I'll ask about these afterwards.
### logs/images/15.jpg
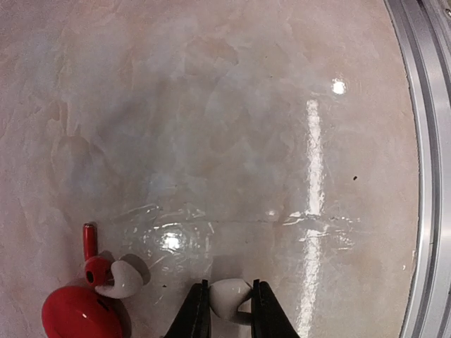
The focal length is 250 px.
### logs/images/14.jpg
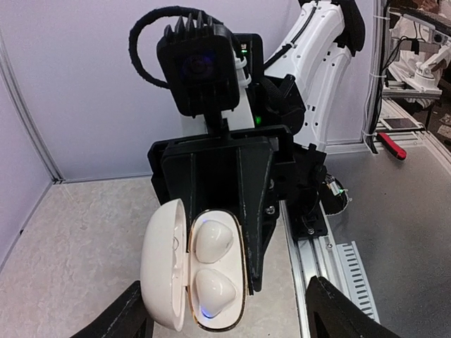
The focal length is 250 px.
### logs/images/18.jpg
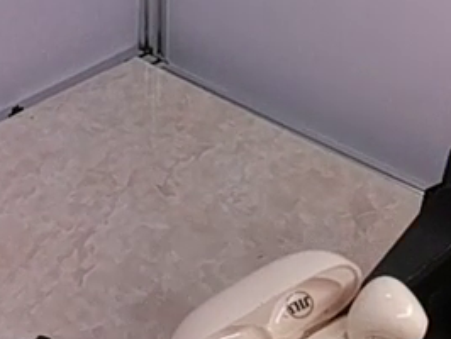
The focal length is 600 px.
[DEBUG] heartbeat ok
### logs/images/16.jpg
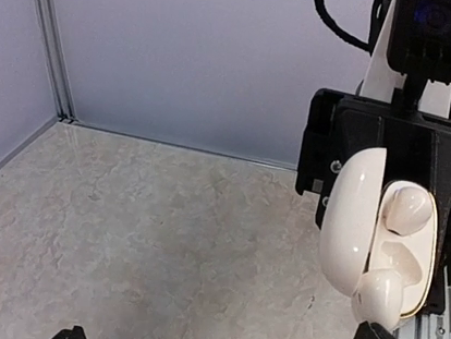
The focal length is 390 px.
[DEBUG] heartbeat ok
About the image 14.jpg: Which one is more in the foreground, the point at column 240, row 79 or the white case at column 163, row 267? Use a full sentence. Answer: Of the point at column 240, row 79 and the white case at column 163, row 267, the shallower in depth is the white case at column 163, row 267.
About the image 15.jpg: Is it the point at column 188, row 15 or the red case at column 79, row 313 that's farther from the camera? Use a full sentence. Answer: Checking the point at column 188, row 15 against the red case at column 79, row 313, the farther from the camera turns out to be the point at column 188, row 15.
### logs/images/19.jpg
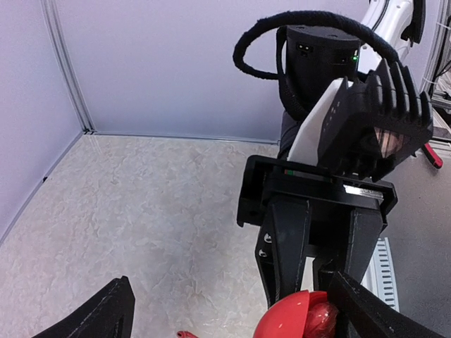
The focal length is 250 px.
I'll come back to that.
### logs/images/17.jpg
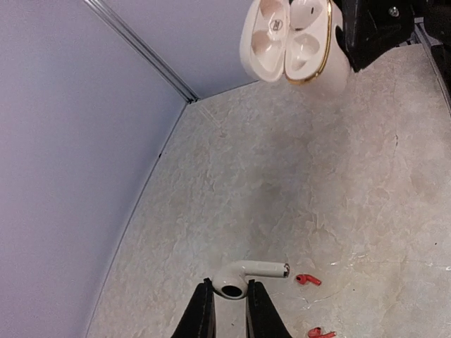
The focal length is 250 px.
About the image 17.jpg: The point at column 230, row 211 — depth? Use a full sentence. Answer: Measured from the camera, the point at column 230, row 211 is 43cm away.
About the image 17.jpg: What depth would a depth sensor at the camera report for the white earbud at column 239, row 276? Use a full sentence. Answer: Relative to the camera, the white earbud at column 239, row 276 sits at a depth of 9cm.
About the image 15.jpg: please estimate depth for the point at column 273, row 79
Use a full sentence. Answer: From the lens, the point at column 273, row 79 is about 13cm away.
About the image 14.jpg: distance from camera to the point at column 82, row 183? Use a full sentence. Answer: The range from the camera to the point at column 82, row 183 is 67cm.
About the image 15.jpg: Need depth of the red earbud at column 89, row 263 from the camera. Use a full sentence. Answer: The camera sees the red earbud at column 89, row 263 at a depth of 10cm.
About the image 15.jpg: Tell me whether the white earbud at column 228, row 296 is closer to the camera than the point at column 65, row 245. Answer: yes
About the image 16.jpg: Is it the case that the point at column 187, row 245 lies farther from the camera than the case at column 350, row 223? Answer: yes
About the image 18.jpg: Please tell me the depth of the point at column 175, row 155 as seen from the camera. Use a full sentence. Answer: Looking through the camera, the point at column 175, row 155 is about 68cm away.
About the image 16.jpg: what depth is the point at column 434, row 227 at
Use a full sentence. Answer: Relative to the camera, the point at column 434, row 227 sits at a depth of 11cm.
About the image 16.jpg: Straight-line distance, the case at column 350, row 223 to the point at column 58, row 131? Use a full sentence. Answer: The segment joining the case at column 350, row 223 and the point at column 58, row 131 has a length of 78cm.
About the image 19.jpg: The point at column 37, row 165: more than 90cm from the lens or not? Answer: no
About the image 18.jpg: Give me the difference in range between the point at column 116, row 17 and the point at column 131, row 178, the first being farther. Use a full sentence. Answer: The point at column 116, row 17 sits deeper in the scene than the point at column 131, row 178, by 20cm.
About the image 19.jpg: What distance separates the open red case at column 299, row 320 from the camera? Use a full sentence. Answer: The range from the camera to the open red case at column 299, row 320 is 8cm.
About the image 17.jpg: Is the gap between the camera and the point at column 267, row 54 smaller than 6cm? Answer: no
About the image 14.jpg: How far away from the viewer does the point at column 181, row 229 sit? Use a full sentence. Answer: Looking through the camera, the point at column 181, row 229 is about 9cm away.
